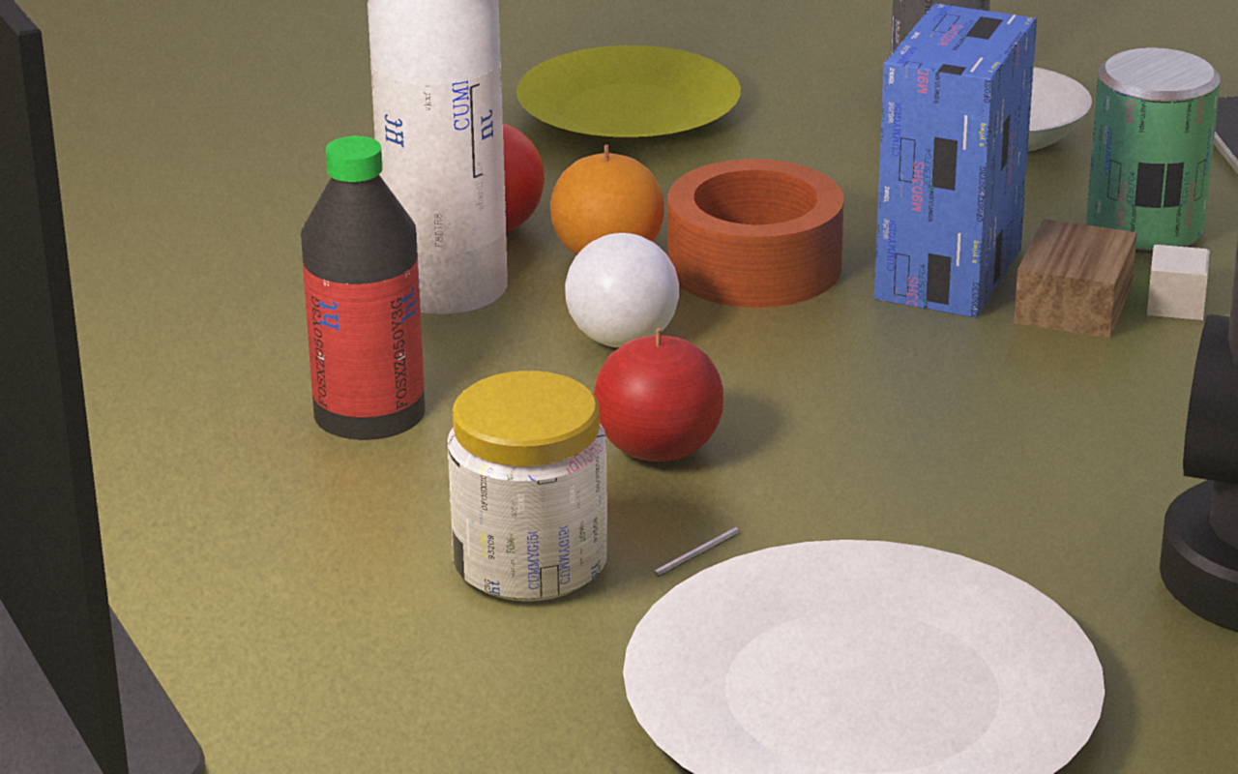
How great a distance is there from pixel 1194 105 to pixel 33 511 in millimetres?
873

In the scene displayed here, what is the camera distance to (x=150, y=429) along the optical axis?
5.268 ft

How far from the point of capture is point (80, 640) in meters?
1.09

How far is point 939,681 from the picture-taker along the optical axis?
4.540ft

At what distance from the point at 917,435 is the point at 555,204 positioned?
29.6cm

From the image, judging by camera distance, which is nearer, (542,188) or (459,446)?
(459,446)

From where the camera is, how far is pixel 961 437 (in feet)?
5.22

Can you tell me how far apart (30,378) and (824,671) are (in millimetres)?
480

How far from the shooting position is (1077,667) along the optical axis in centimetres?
137.7

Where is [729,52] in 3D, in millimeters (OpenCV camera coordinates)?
(80, -241, 2059)

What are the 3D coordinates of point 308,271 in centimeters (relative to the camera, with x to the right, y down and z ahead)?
(-17.0, -6.3, 155.8)

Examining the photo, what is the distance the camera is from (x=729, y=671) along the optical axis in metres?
1.39

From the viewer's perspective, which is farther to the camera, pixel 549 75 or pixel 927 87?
pixel 549 75

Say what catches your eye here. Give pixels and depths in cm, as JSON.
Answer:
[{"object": "jar", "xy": [528, 486], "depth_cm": 141.2}]

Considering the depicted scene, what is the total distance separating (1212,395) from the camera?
1.38m

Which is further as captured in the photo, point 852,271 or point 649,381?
point 852,271

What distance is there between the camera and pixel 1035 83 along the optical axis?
76.98 inches

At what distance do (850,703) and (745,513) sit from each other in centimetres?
18.2
